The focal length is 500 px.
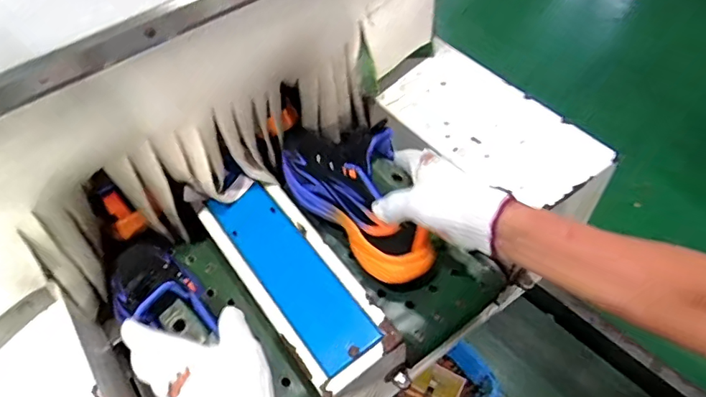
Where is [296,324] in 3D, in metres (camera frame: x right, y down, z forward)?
(-0.060, 0.134, 0.530)

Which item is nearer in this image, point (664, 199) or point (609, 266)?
point (609, 266)

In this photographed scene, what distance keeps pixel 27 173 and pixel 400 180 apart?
366mm

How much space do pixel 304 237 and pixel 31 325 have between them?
291 mm

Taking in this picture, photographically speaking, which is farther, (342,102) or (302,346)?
(342,102)

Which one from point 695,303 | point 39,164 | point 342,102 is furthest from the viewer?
point 342,102

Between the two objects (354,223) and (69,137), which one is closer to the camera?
(69,137)

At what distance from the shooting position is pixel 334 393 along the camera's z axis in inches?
18.80

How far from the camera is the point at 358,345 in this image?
0.51 meters

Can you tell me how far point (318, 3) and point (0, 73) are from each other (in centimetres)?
31.5

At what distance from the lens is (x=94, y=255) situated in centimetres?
56.6

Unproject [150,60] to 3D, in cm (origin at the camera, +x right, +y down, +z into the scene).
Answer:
(-19.7, -13.4, 48.2)

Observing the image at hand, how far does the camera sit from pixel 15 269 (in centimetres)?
47.7

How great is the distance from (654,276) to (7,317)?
2.009ft

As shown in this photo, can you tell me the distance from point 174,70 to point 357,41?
0.23 meters

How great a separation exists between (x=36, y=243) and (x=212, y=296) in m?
0.20

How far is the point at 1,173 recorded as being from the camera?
46.2 cm

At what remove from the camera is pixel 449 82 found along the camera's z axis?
649mm

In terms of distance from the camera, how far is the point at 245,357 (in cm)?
42.0

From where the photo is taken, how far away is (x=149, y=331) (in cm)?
44.3

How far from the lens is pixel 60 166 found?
1.612 ft

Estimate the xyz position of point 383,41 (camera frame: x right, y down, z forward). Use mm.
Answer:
(39, -198, 626)

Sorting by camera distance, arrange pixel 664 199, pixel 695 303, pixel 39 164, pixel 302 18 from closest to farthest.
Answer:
1. pixel 695 303
2. pixel 39 164
3. pixel 302 18
4. pixel 664 199
